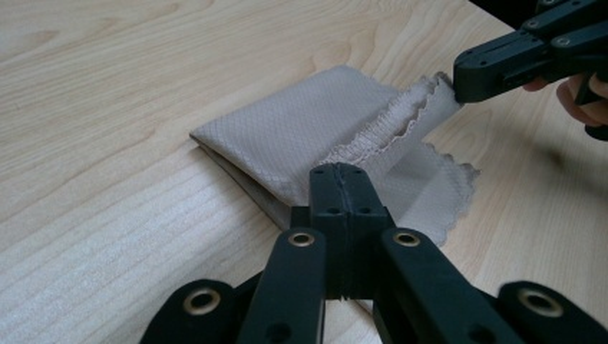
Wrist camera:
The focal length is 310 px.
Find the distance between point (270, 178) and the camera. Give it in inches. 5.7 in.
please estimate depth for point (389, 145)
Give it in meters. Estimated at 0.152 m.
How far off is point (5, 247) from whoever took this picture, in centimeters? Close to 11.5 cm.
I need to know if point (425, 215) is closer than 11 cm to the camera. no
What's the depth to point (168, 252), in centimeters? About 13.0 cm.
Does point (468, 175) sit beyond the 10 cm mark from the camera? yes
